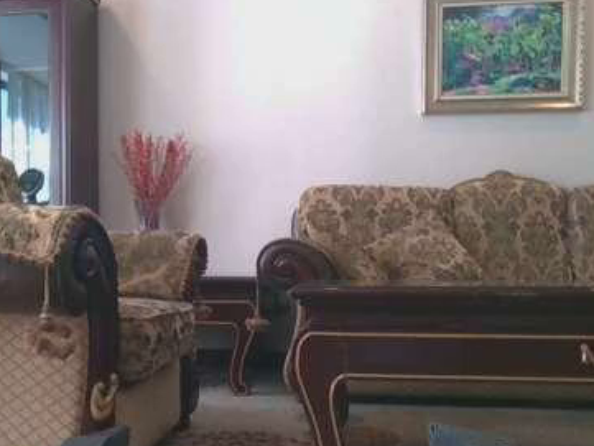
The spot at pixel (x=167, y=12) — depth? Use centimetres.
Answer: About 366.5 centimetres
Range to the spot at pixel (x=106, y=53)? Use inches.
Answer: About 144.6 inches
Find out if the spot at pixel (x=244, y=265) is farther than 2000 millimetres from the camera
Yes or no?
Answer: Yes
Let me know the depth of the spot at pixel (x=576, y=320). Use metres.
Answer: About 1.394 metres
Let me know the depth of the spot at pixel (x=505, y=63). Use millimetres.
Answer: About 3509 millimetres
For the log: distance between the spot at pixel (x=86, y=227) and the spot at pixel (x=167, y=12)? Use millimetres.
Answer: About 2716 millimetres
